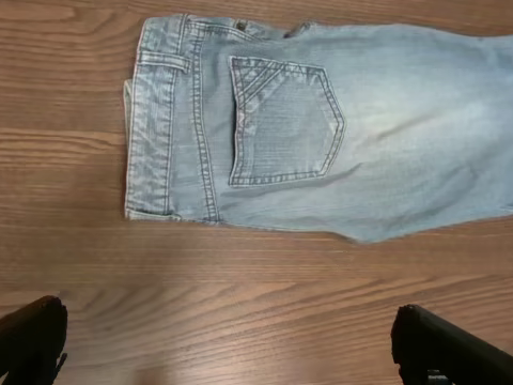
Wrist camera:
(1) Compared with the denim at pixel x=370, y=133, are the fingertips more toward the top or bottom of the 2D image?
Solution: The fingertips are nearer the bottom of the 2D image than the denim at pixel x=370, y=133.
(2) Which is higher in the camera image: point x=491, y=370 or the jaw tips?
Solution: The jaw tips are higher in the camera image.
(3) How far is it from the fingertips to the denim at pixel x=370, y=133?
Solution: My estimate: 35.0 centimeters.
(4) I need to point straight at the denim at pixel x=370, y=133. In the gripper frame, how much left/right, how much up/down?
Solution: It's 15.5 centimeters to the right and 3.9 centimeters down in the gripper's frame.
